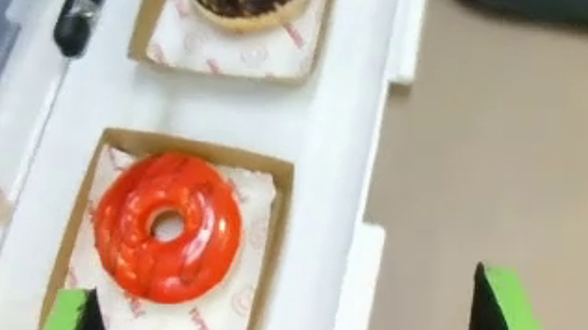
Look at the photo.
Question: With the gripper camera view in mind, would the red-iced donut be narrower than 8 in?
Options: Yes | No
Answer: Yes

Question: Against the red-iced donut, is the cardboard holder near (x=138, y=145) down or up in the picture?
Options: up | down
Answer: up

